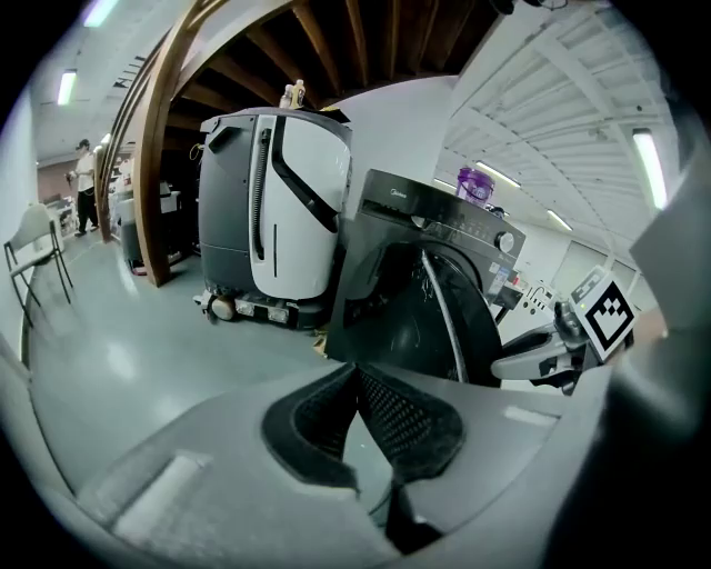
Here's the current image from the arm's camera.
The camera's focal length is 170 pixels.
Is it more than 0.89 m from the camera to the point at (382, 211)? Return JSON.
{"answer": false}
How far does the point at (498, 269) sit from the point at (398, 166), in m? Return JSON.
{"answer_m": 1.629}
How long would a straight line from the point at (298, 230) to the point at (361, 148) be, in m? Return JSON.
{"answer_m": 1.427}
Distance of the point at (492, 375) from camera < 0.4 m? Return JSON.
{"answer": true}
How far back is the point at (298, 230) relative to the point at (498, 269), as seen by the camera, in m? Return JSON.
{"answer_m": 0.165}
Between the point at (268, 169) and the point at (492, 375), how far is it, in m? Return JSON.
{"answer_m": 0.821}
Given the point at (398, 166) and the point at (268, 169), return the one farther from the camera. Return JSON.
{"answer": "point at (398, 166)"}
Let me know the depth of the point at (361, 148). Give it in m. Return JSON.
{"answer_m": 1.430}
